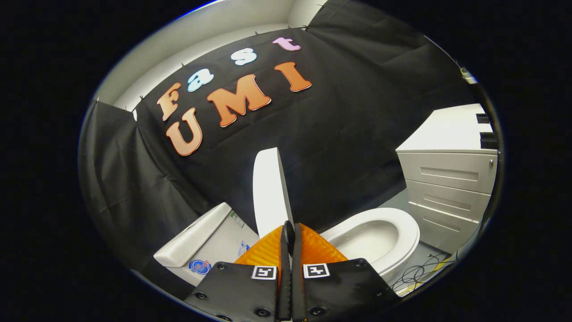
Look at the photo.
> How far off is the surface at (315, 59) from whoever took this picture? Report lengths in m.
The surface at (315, 59) lies at roughly 0.819 meters from the camera.
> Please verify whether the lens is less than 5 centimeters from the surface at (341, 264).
no
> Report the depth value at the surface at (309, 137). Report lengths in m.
Relative to the camera, the surface at (309, 137) sits at a depth of 0.870 meters.
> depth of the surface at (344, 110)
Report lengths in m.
The camera sees the surface at (344, 110) at a depth of 0.873 meters.
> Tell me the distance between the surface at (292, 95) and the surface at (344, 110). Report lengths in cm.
The direct distance between the surface at (292, 95) and the surface at (344, 110) works out to 36.2 centimeters.
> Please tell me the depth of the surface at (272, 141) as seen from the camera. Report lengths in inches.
Seen from the camera, the surface at (272, 141) lies at a depth of 33.7 inches.
